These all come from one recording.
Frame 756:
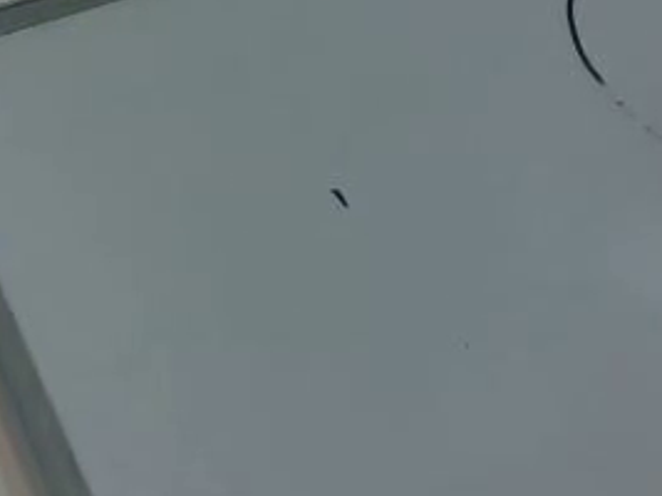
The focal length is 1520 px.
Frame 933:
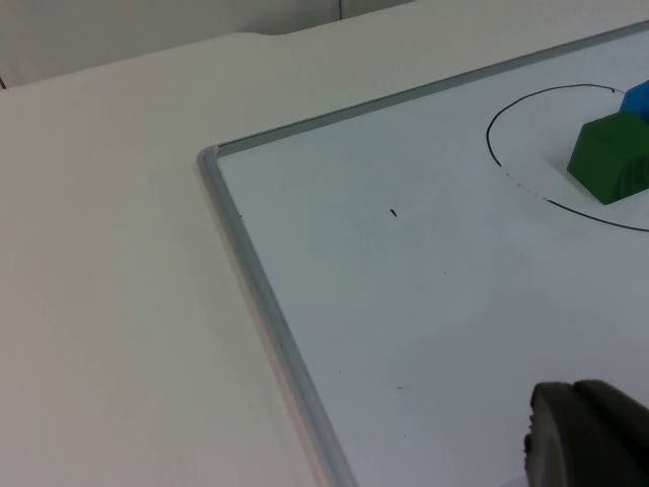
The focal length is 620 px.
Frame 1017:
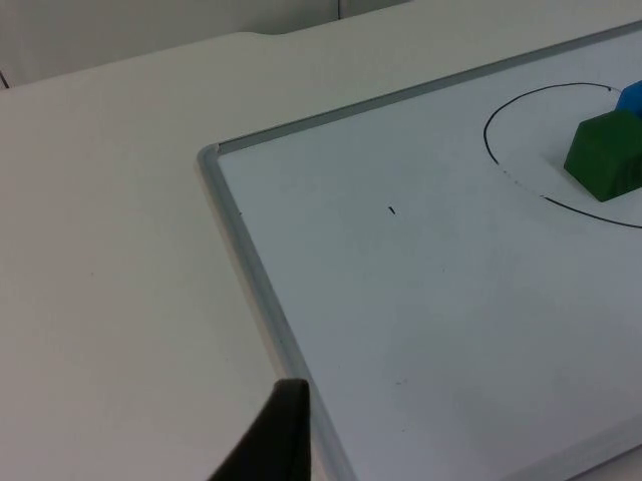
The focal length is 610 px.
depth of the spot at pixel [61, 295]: 482 mm
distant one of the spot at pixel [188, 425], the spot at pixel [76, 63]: the spot at pixel [76, 63]
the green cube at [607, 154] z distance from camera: 490 mm
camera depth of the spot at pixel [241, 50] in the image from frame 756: 579 mm
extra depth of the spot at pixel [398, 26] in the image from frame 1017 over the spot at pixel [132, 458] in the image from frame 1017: 333 mm
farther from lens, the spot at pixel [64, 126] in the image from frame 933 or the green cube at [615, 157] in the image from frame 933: the spot at pixel [64, 126] in the image from frame 933
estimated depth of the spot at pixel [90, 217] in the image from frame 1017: 536 mm
